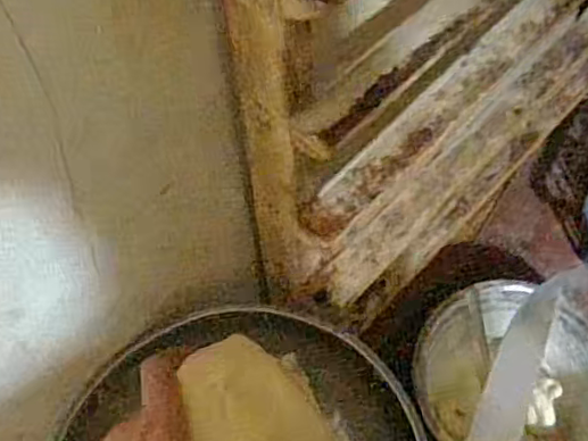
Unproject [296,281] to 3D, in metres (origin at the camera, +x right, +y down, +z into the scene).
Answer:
(0.002, 0.048, 0.563)

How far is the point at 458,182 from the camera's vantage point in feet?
2.09

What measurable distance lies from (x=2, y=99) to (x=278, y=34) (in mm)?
129

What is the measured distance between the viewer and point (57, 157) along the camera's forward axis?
0.36 metres

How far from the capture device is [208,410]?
0.42m

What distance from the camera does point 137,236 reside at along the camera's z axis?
455mm

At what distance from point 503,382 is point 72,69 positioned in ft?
1.01

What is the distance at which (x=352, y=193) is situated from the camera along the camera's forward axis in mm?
494

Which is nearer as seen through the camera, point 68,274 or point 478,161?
point 68,274

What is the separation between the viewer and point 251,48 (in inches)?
14.69

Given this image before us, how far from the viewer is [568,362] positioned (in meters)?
0.69

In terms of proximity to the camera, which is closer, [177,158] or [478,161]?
[177,158]

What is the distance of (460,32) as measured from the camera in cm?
42.7

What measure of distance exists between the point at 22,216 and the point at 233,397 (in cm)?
16.2

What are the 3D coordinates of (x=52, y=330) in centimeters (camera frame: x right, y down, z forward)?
(-14.4, 6.6, 43.4)

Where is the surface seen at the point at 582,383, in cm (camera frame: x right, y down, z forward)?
(28.1, 15.9, 66.9)

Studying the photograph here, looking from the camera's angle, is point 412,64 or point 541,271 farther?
point 541,271

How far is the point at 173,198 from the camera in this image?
0.46m

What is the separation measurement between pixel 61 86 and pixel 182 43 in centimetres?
7.2

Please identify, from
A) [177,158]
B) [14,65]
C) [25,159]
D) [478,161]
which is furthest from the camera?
[478,161]

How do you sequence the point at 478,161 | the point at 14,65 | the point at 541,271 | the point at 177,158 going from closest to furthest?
the point at 14,65 → the point at 177,158 → the point at 478,161 → the point at 541,271

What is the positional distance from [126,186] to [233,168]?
0.09 m

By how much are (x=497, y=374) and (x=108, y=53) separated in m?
0.29
